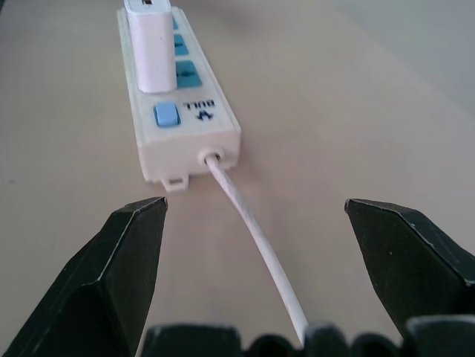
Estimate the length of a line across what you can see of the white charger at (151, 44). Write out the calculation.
Actual size ≈ 2.2 cm
Edge pixels: (133, 47), (174, 42)
Apparent size = √((174 − 133)² + (47 − 42)²) = 41 px
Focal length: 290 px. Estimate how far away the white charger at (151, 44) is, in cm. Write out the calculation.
Distance = focal length × actual size / apparent size = 290 × 2.2 / 41 = 15.6 cm
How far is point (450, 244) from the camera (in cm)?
6.5
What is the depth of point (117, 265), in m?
0.063
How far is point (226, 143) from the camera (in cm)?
17.1
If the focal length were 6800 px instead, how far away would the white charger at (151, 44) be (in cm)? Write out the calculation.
Distance = focal length × actual size / apparent size = 6800 × 2.2 / 41 = 364.9 cm
